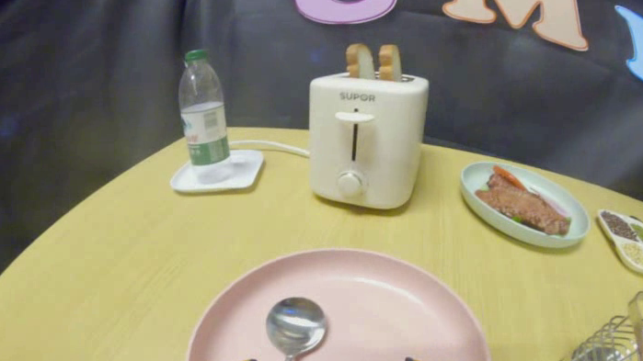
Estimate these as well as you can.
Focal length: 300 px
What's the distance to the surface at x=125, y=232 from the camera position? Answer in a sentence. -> The surface at x=125, y=232 sits 350 mm from the camera.
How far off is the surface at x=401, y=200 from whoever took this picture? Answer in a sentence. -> Relative to the camera, the surface at x=401, y=200 sits at a depth of 355 mm.
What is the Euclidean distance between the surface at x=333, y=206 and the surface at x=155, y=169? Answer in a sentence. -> The vector from the surface at x=333, y=206 to the surface at x=155, y=169 has a length of 381 mm.
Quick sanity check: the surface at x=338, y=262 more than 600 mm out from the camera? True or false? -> False
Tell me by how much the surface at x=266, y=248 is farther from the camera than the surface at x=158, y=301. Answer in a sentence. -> Along the viewing axis, the surface at x=266, y=248 lies beyond the surface at x=158, y=301 by 73 mm.
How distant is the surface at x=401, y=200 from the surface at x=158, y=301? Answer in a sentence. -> Measured in 3D, the distance from the surface at x=158, y=301 to the surface at x=401, y=200 is 300 mm.
